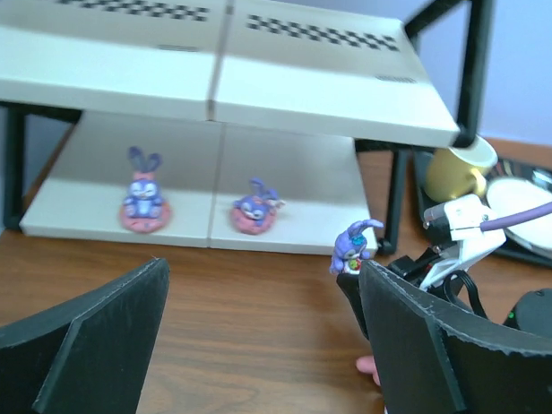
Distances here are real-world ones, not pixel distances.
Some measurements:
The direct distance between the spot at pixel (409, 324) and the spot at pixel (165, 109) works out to 27 cm.
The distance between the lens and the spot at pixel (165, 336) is 39 cm.
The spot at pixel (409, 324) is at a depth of 9 cm.
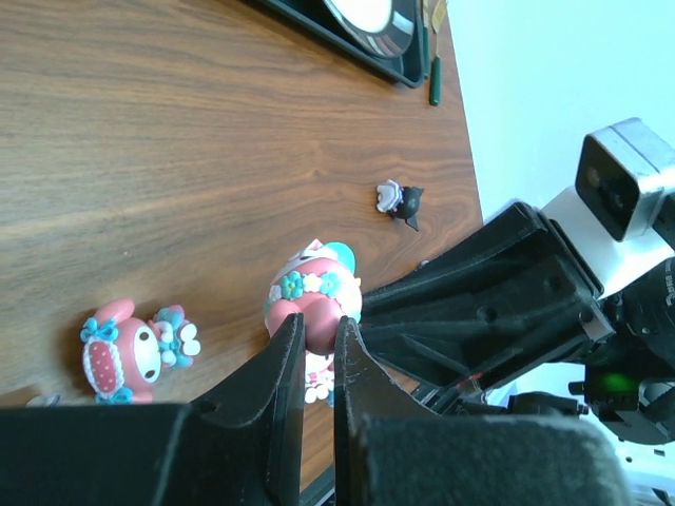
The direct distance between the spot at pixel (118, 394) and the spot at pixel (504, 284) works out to 20 cm.
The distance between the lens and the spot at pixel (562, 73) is 64 cm.
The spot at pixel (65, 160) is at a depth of 22 cm.
